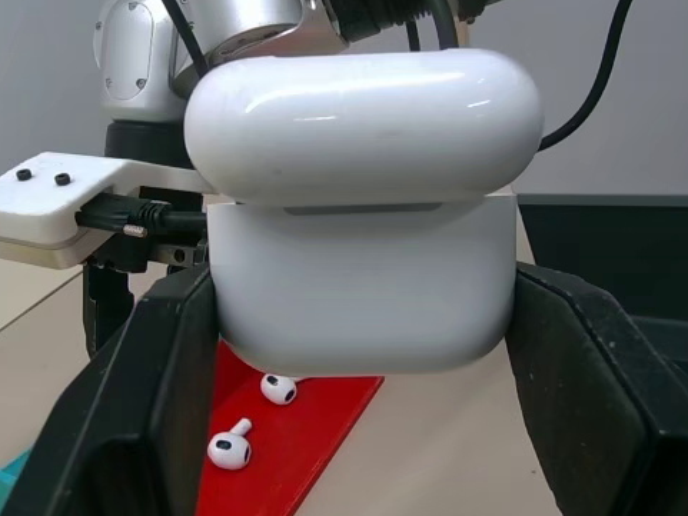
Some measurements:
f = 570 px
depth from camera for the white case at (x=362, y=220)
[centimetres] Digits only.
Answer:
8.6
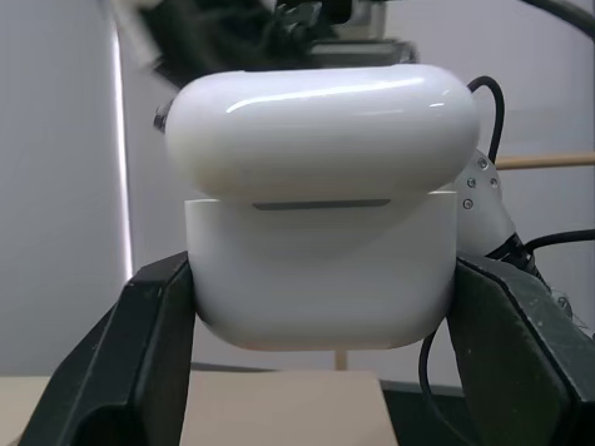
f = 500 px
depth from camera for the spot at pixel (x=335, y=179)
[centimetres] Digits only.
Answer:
7.7
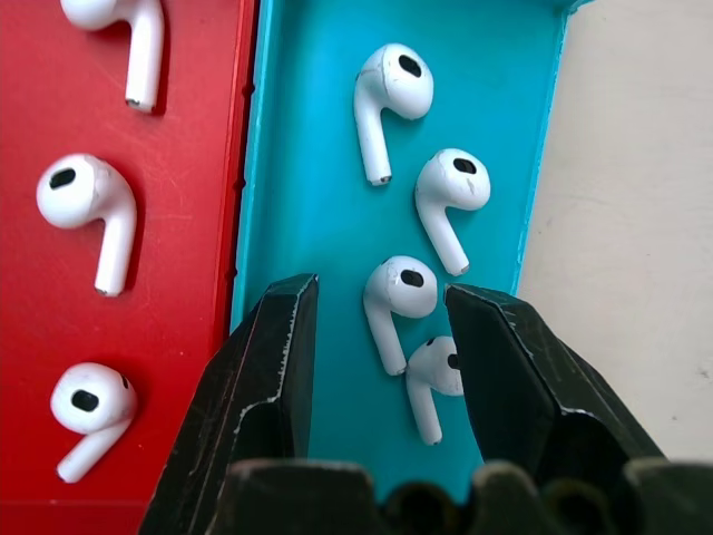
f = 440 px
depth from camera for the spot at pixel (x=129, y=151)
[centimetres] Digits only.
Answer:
9.8
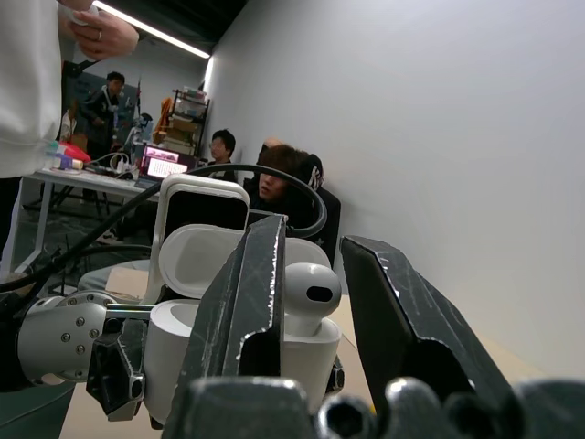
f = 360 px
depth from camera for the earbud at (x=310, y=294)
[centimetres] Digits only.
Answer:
11.6
